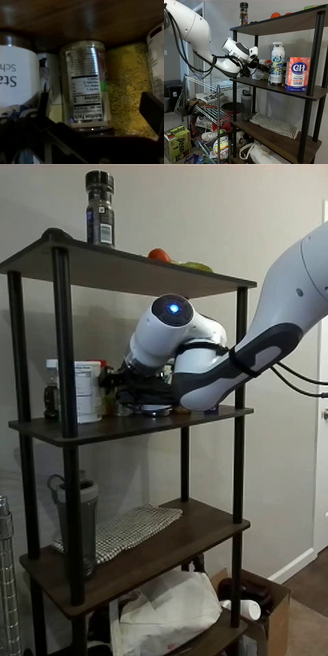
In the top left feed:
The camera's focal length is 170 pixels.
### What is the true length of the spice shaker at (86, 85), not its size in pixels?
0.10 m

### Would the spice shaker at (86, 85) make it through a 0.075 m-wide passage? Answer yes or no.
Yes

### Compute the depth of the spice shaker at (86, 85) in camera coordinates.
0.18 m

